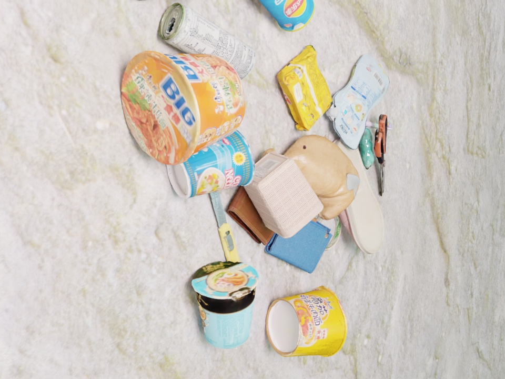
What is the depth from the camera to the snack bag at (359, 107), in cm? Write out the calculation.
Edge pixels: (376, 61), (338, 136)
Actual size parallel to the image plane ≈ 17.6 cm
Apparent size = √((376 − 338)² + (136 − 61)²) = 84 px
Focal length ≈ 480 px
Depth = focal length × actual size / apparent size = 480 × 17.6 / 84 = 100.6 cm
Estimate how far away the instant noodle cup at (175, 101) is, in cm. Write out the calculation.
Edge pixels: (121, 105), (245, 105)
Actual size parallel to the image plane ≈ 17.2 cm
Apparent size = 245 − 121 = 124 px
Depth = focal length × actual size / apparent size = 480 × 17.2 / 124 = 66.6 cm
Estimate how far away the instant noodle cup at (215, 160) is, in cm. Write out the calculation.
Edge pixels: (174, 191), (251, 152)
Actual size parallel to the image plane ≈ 13.2 cm
Apparent size = √((251 − 174)² + (191 − 152)²) = 86 px
Depth = focal length × actual size / apparent size = 480 × 13.2 / 86 = 73.7 cm
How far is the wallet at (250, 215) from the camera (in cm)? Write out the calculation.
Edge pixels: (233, 195), (265, 245)
Actual size parallel to the image plane ≈ 10.7 cm
Apparent size = √((265 − 233)² + (245 − 195)²) = 59 px
Depth = focal length × actual size / apparent size = 480 × 10.7 / 59 = 87.1 cm
